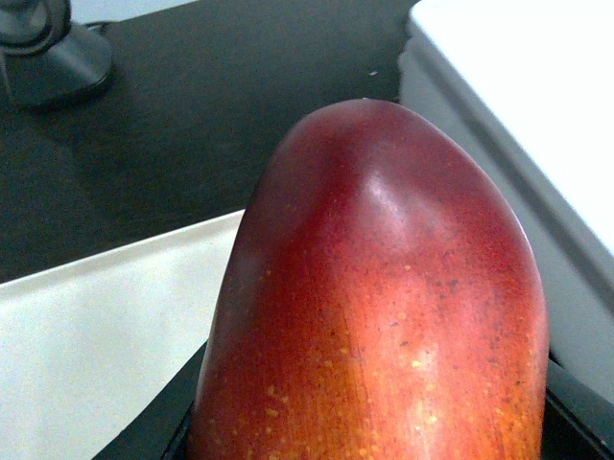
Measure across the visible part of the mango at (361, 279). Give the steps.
Physical size ≈ 5.7 cm
Edge pixels: (224, 279), (540, 279)
Size in pixels = 540 - 224 = 316 px
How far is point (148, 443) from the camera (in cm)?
6.2
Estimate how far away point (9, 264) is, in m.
0.275
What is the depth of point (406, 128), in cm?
7.4
